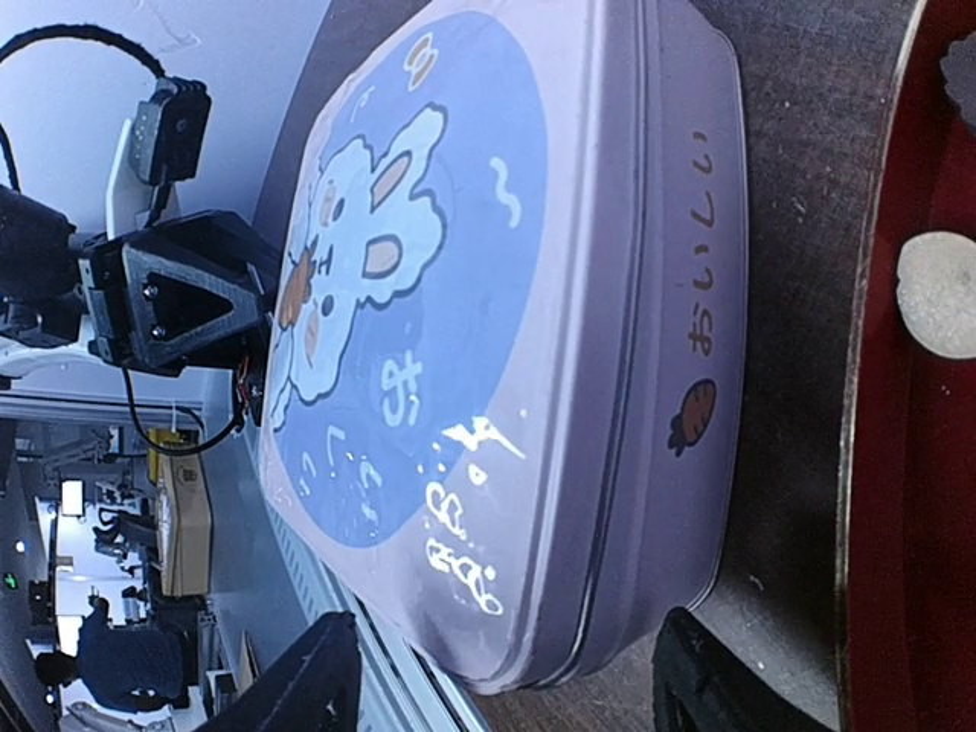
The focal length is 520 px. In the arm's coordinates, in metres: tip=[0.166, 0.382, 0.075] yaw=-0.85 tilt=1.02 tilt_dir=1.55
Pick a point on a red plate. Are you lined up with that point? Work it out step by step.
Red plate: at (912, 494)
Going straight down, the gripper lands at: (504, 639)
Offset right in the picture ≈ 0.066 m
Offset up in the picture ≈ 0.022 m
Picture right, in the arm's axes = (cos(yaw), sin(yaw)) = (cos(-0.85), sin(-0.85)) = (0.660, -0.751)
Picture up, in the arm's axes = (-sin(yaw), cos(yaw)) = (0.751, 0.660)
Move = offset right × picture right + offset up × picture up = 0.066 × (0.660, -0.751) + 0.022 × (0.751, 0.660) = (0.060, -0.035) m
Target = tip + move = (0.166, 0.382) + (0.060, -0.035) = (0.226, 0.347) m
Length of the move = √(0.060² + (-0.035)²) = 0.069 m
Lined up (within 0.02 m)? 0.069 ≥ 0.02, so no
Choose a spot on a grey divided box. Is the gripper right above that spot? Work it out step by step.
Grey divided box: at (510, 343)
Going straight down, the gripper lands at: (504, 639)
Offset right in the picture ≈ 0.010 m
Offset up in the picture ≈ 0.057 m
Picture right, in the arm's axes = (cos(yaw), sin(yaw)) = (cos(-0.85), sin(-0.85)) = (0.660, -0.751)
Picture up, in the arm's axes = (-sin(yaw), cos(yaw)) = (0.751, 0.660)
Move = offset right × picture right + offset up × picture up = 0.010 × (0.660, -0.751) + 0.057 × (0.751, 0.660) = (0.049, 0.030) m
Target = tip + move = (0.166, 0.382) + (0.049, 0.030) = (0.215, 0.412) m
Length of the move = √(0.049² + 0.030²) = 0.057 m
Lined up (within 0.02 m)? 0.057 ≥ 0.02, so no
